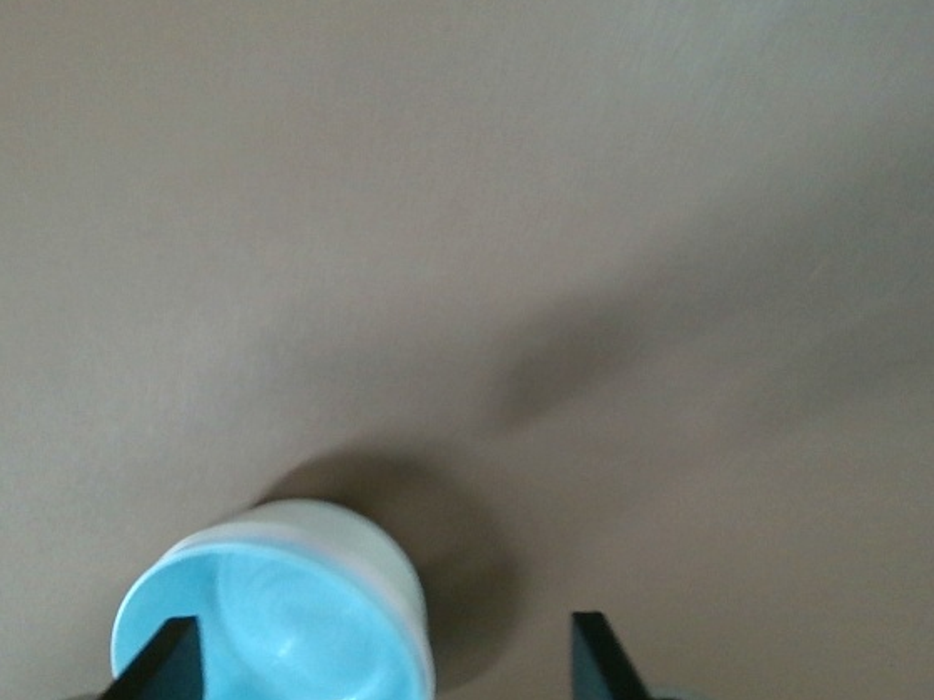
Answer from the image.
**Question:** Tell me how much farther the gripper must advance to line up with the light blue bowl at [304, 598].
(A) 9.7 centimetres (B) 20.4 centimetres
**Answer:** A

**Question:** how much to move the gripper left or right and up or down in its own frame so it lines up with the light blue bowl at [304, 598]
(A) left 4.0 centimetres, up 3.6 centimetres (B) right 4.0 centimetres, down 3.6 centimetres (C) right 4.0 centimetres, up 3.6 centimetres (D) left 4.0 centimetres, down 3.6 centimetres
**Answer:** D

